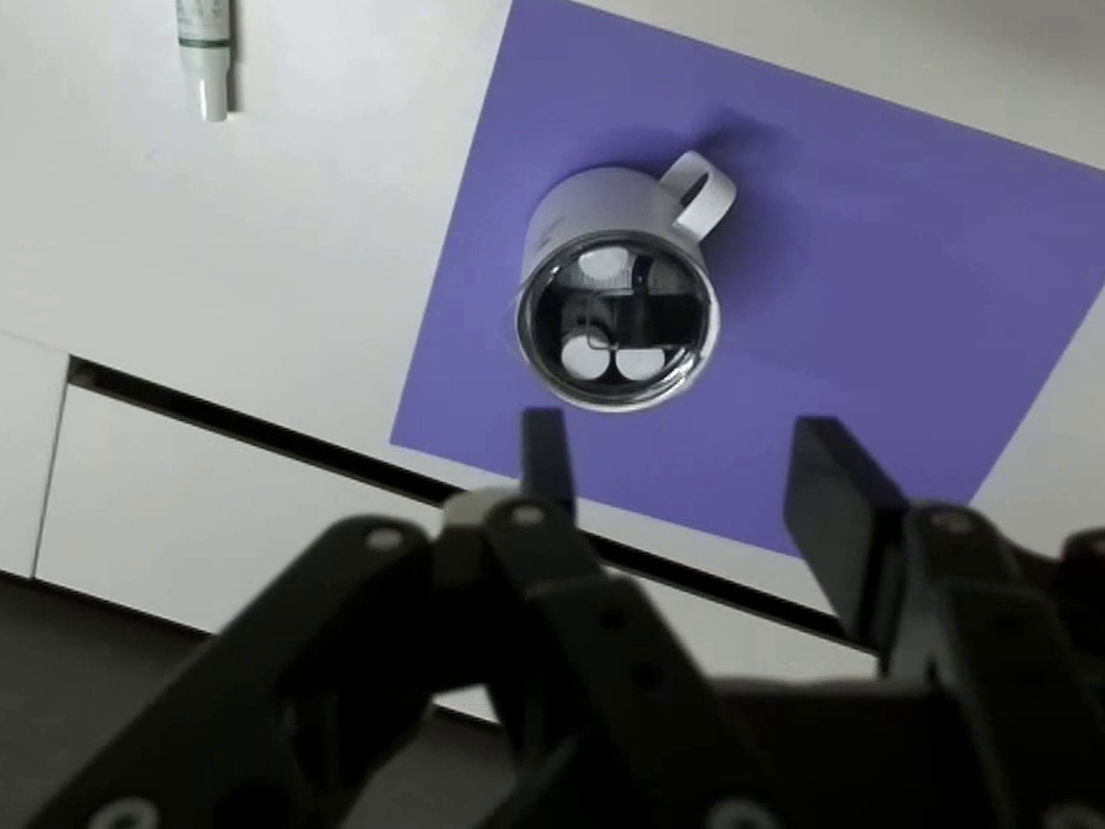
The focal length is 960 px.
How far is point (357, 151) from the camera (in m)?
0.477
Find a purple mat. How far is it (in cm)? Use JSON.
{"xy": [882, 228], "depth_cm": 47.7}
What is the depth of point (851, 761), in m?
0.087
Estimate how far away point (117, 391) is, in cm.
55.8
